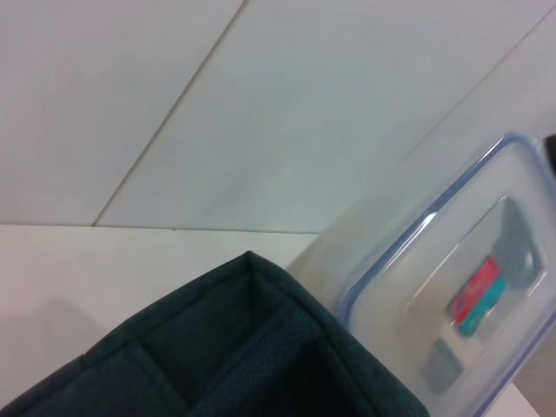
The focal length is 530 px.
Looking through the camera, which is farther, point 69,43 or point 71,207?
point 71,207

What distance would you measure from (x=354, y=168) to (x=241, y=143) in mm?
201

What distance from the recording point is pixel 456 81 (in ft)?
1.923

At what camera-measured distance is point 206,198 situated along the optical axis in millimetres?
526

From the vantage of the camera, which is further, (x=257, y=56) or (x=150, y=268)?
(x=150, y=268)

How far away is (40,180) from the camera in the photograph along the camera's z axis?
39.3cm

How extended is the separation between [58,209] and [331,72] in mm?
255

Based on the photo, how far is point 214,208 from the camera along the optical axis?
1.802ft

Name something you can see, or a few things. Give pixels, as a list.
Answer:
- lunch box (460,304)

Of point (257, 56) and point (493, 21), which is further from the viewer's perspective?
point (493, 21)

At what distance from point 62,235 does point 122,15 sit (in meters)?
0.202

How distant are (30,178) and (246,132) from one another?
0.179 metres

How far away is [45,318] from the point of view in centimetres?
37.4

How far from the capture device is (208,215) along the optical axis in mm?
555

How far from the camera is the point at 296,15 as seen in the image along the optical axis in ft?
1.274

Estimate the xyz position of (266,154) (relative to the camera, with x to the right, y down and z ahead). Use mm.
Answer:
(-6, -55, 515)

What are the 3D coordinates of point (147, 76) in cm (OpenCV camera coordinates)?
(-8.5, -9.2, 36.3)

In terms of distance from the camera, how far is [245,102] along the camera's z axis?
438 millimetres
